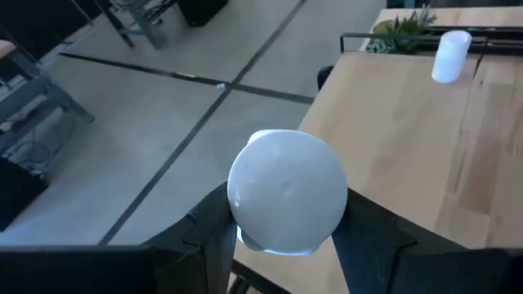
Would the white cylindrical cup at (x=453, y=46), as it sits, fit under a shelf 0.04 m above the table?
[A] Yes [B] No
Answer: [B]
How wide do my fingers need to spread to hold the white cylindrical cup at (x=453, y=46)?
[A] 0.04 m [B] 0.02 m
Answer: [A]
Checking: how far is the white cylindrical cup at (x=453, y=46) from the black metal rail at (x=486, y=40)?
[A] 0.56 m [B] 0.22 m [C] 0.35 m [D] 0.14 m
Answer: [C]
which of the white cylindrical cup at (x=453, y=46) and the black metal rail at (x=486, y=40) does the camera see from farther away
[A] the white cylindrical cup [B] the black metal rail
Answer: [B]
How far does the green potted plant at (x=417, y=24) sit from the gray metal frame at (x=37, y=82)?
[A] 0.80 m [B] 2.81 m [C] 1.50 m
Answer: [B]
